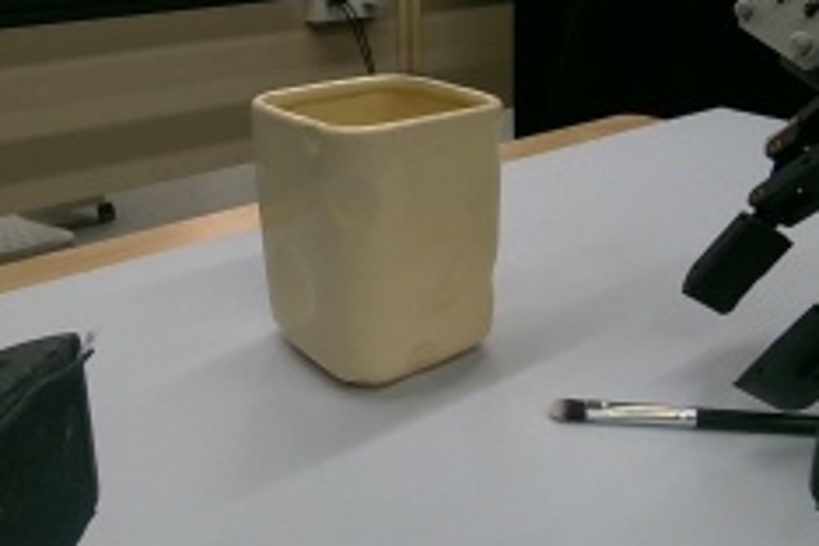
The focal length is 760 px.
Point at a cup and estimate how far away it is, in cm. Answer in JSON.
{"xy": [372, 145], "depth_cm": 26.2}
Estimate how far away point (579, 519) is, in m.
0.246
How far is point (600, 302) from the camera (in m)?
0.378
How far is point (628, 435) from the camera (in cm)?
28.4
